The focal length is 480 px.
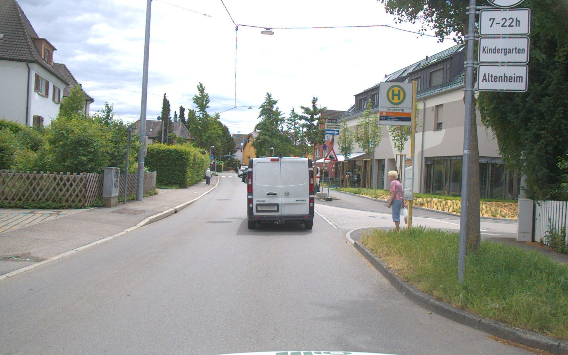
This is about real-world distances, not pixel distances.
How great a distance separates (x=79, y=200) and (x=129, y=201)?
4115 millimetres

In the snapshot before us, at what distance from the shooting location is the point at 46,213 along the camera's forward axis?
1420cm

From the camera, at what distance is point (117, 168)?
1843cm

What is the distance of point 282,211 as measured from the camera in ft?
40.9

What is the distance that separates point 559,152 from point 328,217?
25.2 ft

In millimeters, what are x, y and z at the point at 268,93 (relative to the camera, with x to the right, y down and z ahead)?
(-3219, -12471, 77382)

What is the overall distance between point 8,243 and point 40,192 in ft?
23.6

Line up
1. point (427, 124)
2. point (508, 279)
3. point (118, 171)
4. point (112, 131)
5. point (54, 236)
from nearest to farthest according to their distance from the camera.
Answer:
point (508, 279) → point (54, 236) → point (118, 171) → point (112, 131) → point (427, 124)

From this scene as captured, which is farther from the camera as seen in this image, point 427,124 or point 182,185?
point 427,124

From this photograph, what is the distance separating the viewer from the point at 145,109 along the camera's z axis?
2035 centimetres

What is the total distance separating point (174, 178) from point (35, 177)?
1774 centimetres

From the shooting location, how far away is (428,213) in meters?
24.4

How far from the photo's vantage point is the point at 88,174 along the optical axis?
1653cm

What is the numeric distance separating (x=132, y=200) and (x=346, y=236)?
11357mm

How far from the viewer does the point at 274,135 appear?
77.7 meters

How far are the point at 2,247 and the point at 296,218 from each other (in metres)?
6.57

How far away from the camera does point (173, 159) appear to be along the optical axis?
106 ft

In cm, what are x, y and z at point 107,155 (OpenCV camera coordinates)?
(-645, -66, 1701)

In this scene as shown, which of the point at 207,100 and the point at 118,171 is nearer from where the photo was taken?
the point at 118,171

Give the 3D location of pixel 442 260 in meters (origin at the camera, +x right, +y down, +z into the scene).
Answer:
(2.23, 1.19, 6.92)

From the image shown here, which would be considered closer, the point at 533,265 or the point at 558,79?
the point at 533,265

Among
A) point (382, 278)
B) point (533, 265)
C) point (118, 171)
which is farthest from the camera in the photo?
point (118, 171)

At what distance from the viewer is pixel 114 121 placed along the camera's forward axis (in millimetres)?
20007
